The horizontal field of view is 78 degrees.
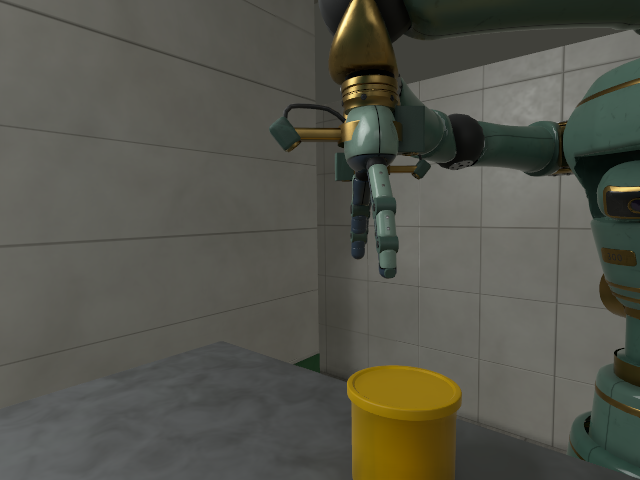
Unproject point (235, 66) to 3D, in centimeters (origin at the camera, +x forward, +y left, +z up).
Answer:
(150.3, 32.4, 66.4)

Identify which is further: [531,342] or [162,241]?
[531,342]

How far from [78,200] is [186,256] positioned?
14.97 inches

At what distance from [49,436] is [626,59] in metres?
1.891

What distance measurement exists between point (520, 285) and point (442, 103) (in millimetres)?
888

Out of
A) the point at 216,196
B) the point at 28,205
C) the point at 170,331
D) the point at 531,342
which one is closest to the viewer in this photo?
the point at 28,205

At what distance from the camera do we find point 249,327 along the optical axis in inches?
63.02

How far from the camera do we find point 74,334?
1111mm

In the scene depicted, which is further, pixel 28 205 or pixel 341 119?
pixel 28 205

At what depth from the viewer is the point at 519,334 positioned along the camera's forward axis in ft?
5.483

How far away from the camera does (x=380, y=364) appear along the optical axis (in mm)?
2133

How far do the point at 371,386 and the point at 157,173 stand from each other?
1.138 meters

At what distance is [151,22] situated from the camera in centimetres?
124.9

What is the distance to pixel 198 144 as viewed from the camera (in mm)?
1393

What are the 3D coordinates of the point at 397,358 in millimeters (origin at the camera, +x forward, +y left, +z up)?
(2062, -407, -622)

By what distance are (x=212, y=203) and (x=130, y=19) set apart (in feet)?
2.035

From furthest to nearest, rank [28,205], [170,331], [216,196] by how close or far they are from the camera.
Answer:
1. [216,196]
2. [170,331]
3. [28,205]

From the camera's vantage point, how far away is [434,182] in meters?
1.873

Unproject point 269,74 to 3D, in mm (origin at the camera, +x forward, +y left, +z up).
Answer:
(1636, 210, 690)

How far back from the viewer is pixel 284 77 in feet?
5.586

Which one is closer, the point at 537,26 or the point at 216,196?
the point at 537,26

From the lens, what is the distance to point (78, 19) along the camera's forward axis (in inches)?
43.00

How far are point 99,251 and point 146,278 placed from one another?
0.169 m
